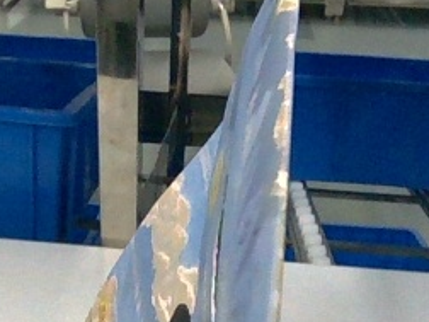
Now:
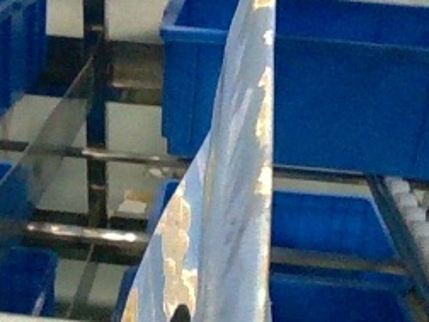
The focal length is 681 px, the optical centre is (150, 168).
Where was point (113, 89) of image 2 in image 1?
[189, 134]
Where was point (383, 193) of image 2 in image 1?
out of view
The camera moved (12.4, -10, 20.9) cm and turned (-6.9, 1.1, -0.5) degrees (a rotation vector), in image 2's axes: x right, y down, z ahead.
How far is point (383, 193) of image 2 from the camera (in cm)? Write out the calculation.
In image 1: out of view, so can't triangulate
Depth ≈ 86.9 cm
